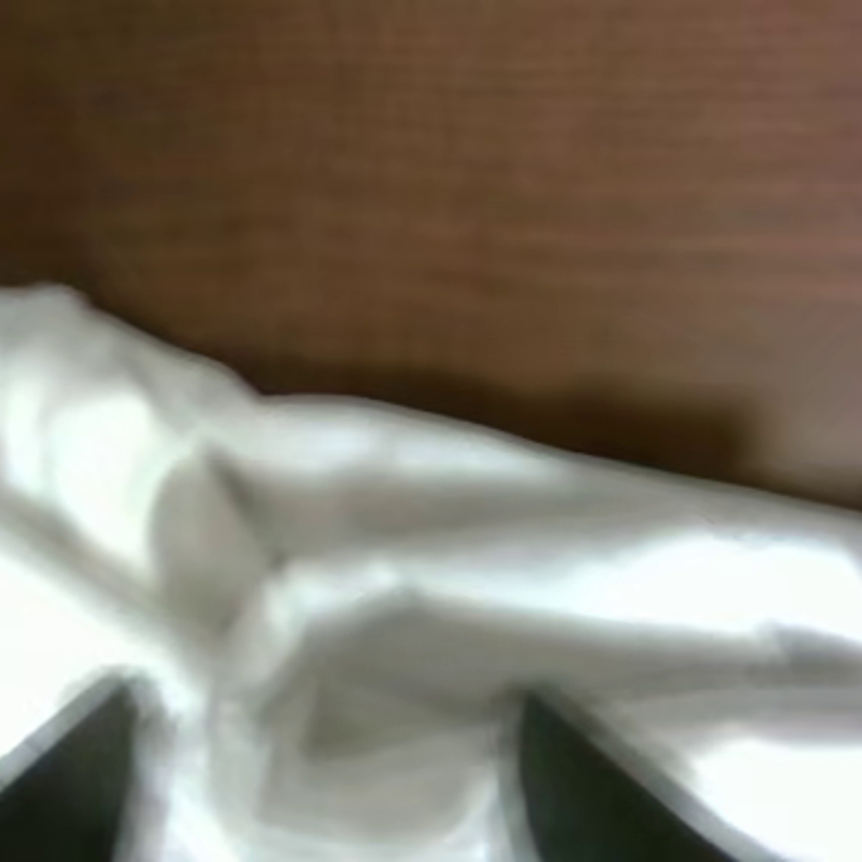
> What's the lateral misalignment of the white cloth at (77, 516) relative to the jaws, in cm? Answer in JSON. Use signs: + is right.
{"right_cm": -5.5}
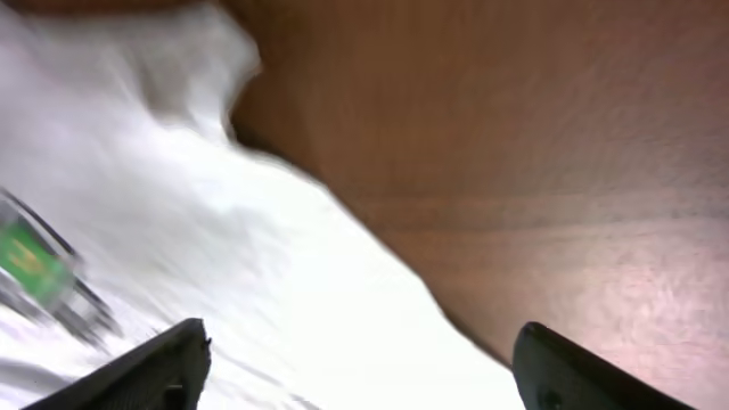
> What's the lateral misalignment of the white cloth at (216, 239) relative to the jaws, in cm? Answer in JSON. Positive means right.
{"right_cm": -9.8}
